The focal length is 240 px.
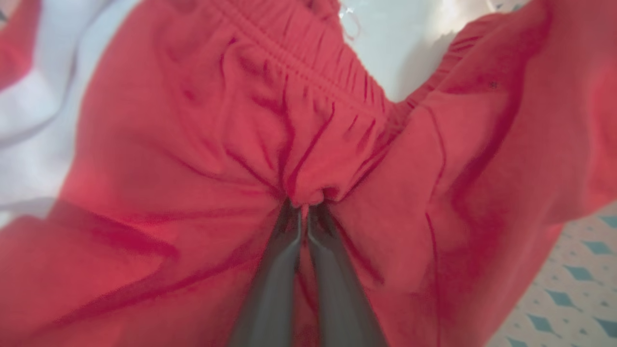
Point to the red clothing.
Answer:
[338,121]

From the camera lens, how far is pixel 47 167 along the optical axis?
7.4 cm
